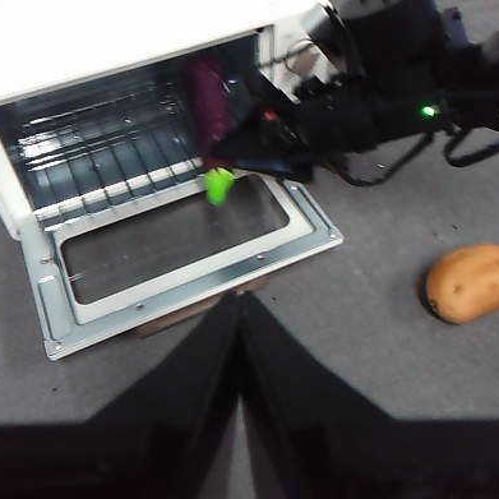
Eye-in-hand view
Horizontally, the green cap is offset from the gripper to the left.
Along the tool axis, the potato sits beyond the tool tip by 0.351 m.
Projected onto the approach axis, the distance from the fingertips to the green cap comes to 0.425 m.
